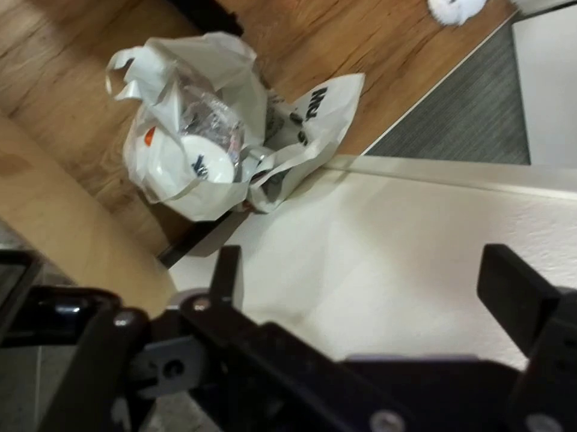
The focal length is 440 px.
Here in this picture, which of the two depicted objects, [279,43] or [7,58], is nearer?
[7,58]

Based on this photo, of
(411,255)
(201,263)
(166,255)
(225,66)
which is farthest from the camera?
(166,255)

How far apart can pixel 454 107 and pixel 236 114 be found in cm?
92.9

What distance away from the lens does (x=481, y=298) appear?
6.39 inches

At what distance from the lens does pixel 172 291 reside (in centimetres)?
85.0

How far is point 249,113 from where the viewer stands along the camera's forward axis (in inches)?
32.08

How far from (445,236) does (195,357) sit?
44.6 centimetres

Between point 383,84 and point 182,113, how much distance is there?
75.5cm

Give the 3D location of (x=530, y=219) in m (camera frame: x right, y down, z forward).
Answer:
(0.241, 0.004, 0.445)

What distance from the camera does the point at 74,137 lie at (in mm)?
1022

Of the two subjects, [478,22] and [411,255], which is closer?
[411,255]

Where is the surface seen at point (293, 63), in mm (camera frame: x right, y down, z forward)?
(12, -417, 1203)

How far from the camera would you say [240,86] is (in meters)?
0.79

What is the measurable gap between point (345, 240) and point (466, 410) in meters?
0.56

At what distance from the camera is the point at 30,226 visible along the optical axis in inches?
17.21

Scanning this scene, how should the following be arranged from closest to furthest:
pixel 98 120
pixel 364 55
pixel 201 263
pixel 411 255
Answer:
1. pixel 411 255
2. pixel 201 263
3. pixel 98 120
4. pixel 364 55

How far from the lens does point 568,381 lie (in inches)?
3.24

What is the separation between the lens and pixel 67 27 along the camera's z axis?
98.7 centimetres

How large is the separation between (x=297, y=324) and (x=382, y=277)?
125mm

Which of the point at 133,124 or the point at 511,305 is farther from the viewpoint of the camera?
the point at 133,124

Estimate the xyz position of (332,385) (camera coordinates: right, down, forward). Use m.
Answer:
(0.008, 0.030, 0.079)

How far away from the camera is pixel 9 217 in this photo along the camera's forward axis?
0.40 m

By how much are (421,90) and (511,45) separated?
0.39 meters
